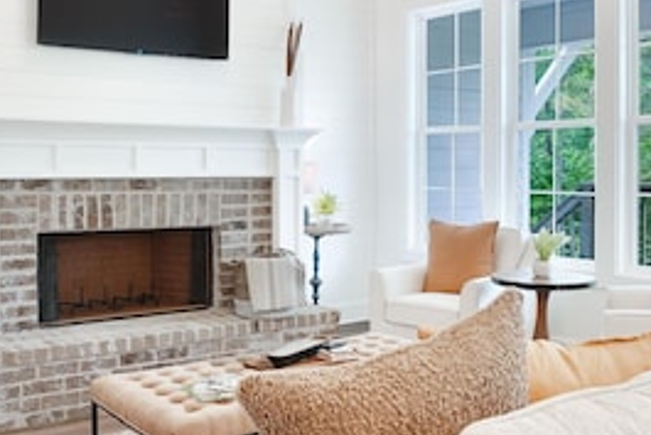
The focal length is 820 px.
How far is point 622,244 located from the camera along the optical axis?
4577mm

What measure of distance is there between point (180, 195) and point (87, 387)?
117 cm

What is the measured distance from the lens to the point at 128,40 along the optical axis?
4399 mm

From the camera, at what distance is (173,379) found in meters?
3.01

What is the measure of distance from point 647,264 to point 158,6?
3.08m

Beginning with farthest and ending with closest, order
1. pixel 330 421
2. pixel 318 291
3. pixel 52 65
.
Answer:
pixel 318 291 > pixel 52 65 > pixel 330 421

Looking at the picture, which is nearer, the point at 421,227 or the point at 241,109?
the point at 241,109

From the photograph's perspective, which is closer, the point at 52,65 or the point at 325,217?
the point at 52,65

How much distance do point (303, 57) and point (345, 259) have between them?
151 centimetres

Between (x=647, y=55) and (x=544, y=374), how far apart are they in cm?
359

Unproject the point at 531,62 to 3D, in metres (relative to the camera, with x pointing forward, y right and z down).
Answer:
(5.17, 1.34, -1.01)

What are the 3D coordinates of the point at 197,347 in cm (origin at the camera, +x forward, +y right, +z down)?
(437, -66, 67)

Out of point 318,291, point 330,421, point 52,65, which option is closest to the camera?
point 330,421

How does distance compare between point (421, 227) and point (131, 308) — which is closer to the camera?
point (131, 308)

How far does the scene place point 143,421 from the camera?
2.68 m

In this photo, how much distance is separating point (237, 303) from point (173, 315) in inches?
14.4

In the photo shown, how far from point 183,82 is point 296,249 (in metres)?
1.22

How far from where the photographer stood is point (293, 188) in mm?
5026

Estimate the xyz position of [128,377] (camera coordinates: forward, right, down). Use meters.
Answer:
(3.10, -0.72, 0.58)

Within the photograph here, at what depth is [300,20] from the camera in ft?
18.6

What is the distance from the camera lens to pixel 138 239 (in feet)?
16.1

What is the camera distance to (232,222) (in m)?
4.87

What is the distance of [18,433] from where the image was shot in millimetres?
3837
